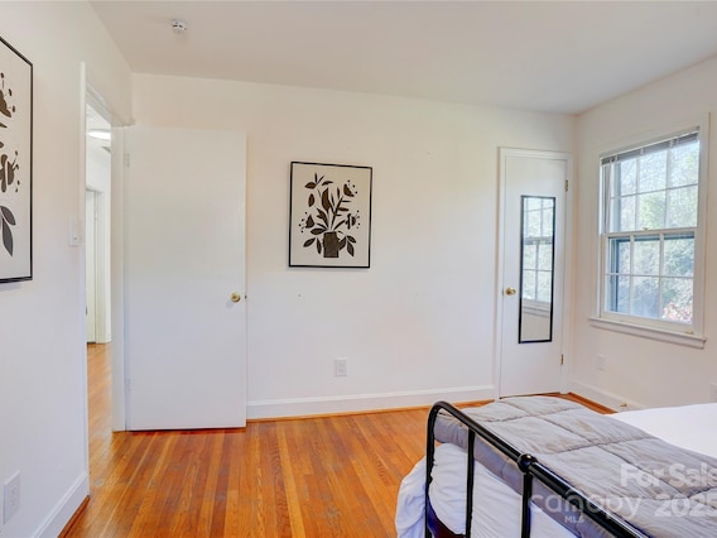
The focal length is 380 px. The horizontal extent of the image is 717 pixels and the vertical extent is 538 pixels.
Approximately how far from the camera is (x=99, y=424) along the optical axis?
258 centimetres

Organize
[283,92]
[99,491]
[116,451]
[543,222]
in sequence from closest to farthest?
[99,491]
[116,451]
[283,92]
[543,222]

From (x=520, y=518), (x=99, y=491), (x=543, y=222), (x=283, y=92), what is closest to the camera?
(x=520, y=518)

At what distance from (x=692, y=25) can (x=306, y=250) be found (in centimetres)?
255

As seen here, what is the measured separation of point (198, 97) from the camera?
2640 millimetres

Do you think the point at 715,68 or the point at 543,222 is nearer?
the point at 715,68

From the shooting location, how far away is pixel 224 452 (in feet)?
7.46

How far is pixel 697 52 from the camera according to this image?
2347 mm

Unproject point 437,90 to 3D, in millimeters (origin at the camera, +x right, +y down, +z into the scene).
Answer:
(582, -1328, 2849)

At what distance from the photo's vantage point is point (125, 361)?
2.47 m

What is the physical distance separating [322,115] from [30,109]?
183cm

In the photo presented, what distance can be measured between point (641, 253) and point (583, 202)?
643 mm

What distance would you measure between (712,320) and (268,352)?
9.44 ft

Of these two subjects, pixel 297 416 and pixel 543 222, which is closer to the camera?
pixel 297 416

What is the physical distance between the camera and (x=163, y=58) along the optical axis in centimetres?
236

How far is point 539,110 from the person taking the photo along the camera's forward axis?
3.25 metres

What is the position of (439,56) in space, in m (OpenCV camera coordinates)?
(0.50, -1.31, 2.36)

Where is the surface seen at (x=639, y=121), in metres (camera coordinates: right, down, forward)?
(2.05, -1.08, 2.85)

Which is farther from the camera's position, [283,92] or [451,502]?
[283,92]

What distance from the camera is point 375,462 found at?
2.21m

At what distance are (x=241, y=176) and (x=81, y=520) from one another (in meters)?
2.02

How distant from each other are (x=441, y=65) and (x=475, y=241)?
54.1 inches

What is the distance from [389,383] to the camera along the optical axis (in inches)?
119
